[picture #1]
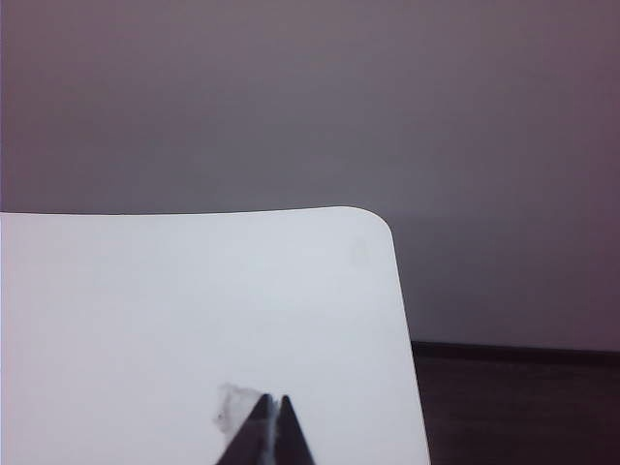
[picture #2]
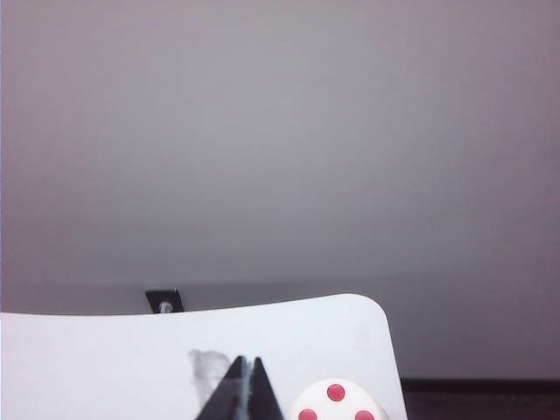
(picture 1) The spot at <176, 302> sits 37.9 centimetres from the camera.
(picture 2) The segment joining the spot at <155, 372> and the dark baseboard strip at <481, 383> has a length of 96.4 centimetres.
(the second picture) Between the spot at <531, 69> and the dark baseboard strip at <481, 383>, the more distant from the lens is the dark baseboard strip at <481, 383>.
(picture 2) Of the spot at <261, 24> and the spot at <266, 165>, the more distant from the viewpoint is the spot at <266, 165>.
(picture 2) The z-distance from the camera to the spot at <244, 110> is 73.3 centimetres.
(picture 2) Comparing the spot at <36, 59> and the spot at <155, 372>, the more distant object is the spot at <36, 59>.
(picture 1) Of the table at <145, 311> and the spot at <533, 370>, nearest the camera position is the table at <145, 311>.
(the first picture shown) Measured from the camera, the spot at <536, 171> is 77.8 centimetres away.
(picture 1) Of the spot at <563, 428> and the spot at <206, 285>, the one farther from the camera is the spot at <563, 428>.
